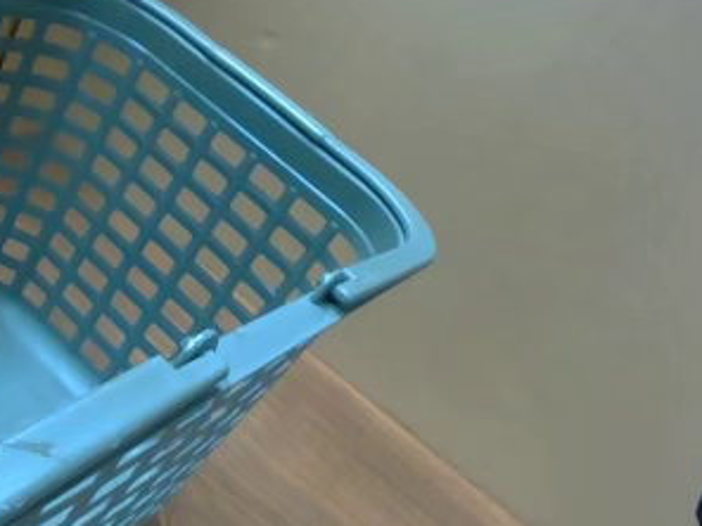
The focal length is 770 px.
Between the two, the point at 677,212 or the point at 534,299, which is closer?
the point at 677,212

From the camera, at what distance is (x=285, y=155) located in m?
0.473

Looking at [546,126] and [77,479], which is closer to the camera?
[77,479]

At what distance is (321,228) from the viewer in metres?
0.477

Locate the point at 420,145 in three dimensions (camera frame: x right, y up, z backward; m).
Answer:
(0.065, 0.112, -0.733)

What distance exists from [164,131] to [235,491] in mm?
280

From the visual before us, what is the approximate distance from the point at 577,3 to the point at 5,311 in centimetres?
52.3

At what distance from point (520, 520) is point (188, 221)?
49.9cm

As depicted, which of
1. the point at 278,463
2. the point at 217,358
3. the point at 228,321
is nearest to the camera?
the point at 217,358

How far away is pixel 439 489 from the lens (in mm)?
760

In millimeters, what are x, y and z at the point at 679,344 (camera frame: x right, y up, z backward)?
(292, -73, -704)

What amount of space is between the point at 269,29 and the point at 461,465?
0.483 metres

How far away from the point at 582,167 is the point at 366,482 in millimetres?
342

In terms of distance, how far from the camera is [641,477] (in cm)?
74.7

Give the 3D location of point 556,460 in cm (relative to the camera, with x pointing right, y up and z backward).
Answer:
(19.9, -19.3, -77.0)

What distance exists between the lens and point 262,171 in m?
0.496

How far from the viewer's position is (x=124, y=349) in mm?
529

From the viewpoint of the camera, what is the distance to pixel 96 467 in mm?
177

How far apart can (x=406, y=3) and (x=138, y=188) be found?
330 millimetres

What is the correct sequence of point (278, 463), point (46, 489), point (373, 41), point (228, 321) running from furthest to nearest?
point (373, 41), point (278, 463), point (228, 321), point (46, 489)

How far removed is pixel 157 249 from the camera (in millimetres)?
524

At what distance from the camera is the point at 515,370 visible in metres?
0.760

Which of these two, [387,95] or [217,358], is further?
[387,95]
